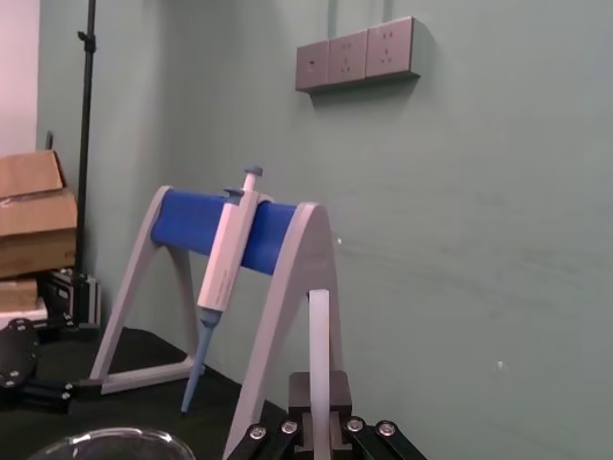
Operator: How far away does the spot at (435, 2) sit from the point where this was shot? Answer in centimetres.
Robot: 72.9 cm
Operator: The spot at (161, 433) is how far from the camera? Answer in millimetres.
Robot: 292 mm
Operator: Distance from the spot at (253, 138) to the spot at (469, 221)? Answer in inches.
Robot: 21.5 in
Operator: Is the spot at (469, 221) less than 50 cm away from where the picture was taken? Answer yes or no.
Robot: no
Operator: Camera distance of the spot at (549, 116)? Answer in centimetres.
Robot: 61.6 cm
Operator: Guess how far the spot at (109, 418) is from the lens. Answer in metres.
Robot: 0.527 m
